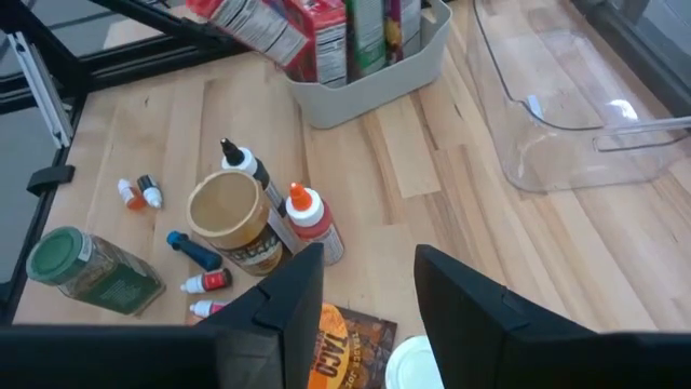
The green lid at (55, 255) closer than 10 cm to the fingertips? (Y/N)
N.
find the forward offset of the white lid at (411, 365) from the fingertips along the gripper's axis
5.0 cm.
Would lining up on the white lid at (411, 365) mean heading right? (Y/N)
Y.
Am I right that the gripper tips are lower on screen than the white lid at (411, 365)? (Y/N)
N.
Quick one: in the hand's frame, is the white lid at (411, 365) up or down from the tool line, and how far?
Down by 9.8 cm.
